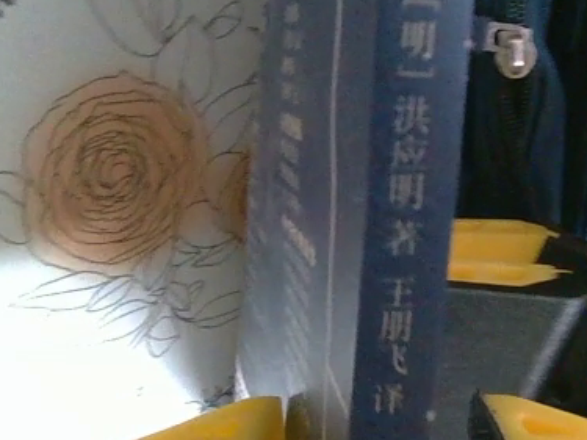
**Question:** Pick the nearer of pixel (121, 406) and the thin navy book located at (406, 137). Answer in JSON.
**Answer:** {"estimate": "thin navy book located at (406, 137)"}

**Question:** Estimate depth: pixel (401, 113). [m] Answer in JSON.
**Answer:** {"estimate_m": 0.054}

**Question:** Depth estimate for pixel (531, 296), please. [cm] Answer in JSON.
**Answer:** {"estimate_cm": 11.9}

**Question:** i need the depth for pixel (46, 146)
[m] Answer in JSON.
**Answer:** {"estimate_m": 0.115}

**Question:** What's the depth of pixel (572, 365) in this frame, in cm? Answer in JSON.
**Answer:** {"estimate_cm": 12.7}

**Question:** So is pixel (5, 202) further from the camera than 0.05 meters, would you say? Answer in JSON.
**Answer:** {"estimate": true}

